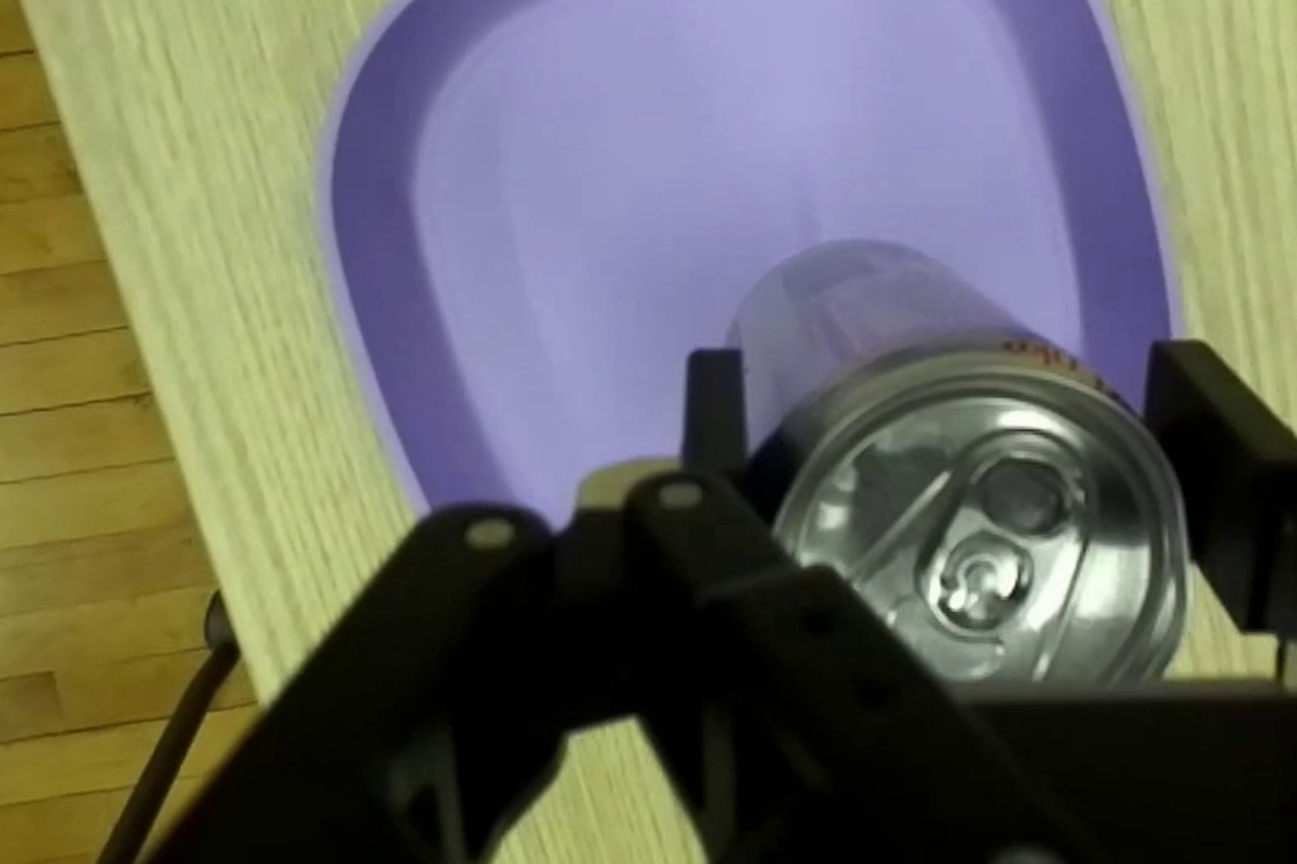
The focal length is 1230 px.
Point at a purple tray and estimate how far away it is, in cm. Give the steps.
Location: (771, 57)
Edges: (330, 257), (1126, 81)
Apparent span = sqrt((1126 - 330)^2 + (257 - 81)^2) = 815 px
Physical span ≈ 18.4 cm
Depth = focal length * physical span / apparent span = 1230 * 18.4 / 815 = 27.8 cm
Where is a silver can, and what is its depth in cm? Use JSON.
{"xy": [978, 483], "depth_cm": 14.6}
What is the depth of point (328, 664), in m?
0.099
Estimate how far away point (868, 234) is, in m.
0.306
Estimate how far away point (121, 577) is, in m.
1.113
